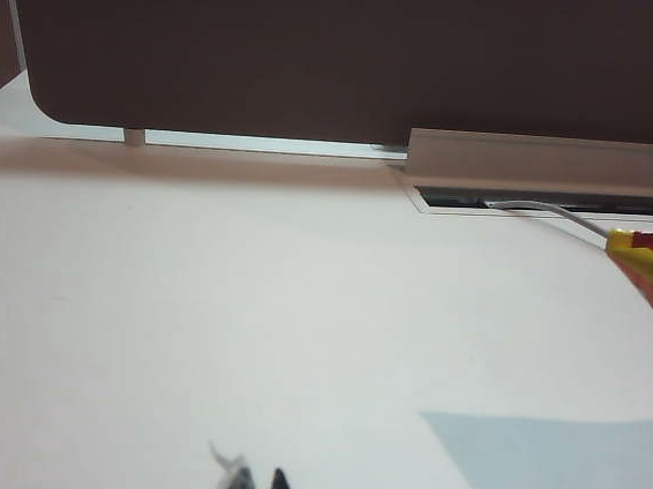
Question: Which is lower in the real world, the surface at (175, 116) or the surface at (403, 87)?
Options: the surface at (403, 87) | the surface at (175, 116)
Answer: the surface at (175, 116)

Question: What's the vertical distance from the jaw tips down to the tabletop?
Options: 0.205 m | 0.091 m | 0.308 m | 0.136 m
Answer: 0.136 m

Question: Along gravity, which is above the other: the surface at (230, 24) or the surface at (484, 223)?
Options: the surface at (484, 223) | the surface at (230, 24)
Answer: the surface at (230, 24)

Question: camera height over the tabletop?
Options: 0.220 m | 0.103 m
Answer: 0.220 m

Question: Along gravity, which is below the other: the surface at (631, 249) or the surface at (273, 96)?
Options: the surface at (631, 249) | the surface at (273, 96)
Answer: the surface at (273, 96)

